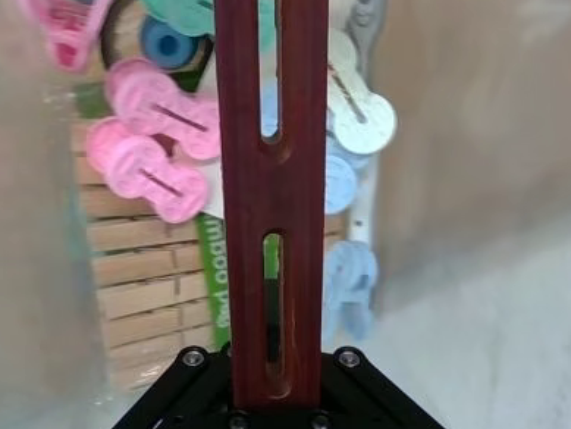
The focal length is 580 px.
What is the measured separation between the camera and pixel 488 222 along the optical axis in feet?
1.364

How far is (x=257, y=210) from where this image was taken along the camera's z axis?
11.0 cm

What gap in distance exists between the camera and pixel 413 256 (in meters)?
0.411

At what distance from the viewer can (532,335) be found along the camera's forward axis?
1.414 feet

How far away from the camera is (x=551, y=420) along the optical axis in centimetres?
45.5

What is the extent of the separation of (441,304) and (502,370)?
0.240 ft

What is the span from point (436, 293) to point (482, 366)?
0.221ft

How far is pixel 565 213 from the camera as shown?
1.382 feet

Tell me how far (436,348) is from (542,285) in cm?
8.6

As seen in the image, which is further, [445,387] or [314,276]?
[445,387]

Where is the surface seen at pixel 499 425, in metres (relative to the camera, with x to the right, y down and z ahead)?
(0.159, 0.158, 0.443)

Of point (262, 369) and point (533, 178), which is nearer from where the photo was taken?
point (262, 369)

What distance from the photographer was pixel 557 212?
420 mm

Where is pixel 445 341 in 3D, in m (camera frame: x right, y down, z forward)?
(0.112, 0.090, 0.418)

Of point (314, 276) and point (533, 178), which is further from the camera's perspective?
point (533, 178)

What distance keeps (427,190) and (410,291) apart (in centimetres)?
7.1

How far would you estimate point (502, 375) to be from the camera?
0.434 m

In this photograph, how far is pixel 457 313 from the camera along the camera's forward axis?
1.367 ft

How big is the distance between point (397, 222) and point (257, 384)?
29.6 centimetres

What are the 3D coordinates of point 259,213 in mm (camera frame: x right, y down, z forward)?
(-5, 0, 110)

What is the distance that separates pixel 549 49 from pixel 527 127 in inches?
2.03
